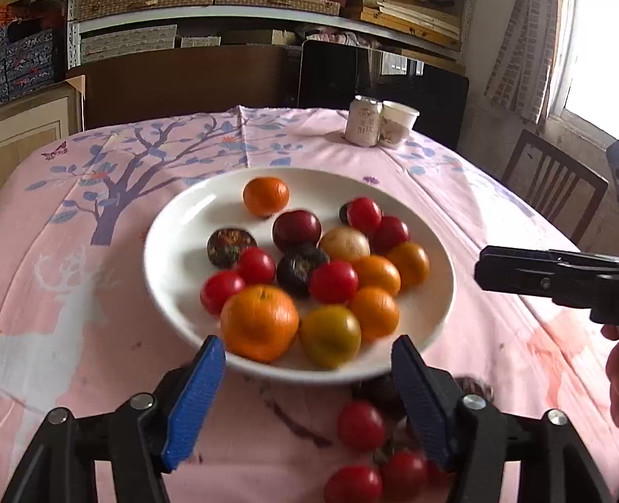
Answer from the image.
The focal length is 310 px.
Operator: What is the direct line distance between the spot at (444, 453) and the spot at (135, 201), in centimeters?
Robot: 37.4 cm
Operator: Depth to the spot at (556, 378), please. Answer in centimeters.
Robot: 19.4 cm
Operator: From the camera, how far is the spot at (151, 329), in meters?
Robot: 0.199 m
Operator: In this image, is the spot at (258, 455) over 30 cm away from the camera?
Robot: nope
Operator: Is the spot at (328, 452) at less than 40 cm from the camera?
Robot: yep
